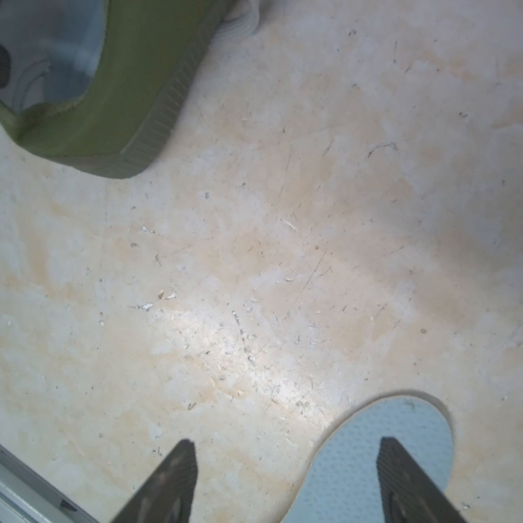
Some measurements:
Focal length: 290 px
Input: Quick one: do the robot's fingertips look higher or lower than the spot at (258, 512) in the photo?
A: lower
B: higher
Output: B
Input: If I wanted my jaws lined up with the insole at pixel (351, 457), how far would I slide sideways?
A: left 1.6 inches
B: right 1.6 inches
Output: B
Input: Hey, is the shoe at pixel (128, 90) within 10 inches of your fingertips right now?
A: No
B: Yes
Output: B
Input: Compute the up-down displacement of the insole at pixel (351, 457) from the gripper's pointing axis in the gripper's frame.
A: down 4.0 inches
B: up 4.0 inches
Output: A
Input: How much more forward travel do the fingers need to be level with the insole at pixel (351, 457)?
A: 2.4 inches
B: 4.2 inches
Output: A
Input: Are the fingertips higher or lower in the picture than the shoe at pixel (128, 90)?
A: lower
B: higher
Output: A
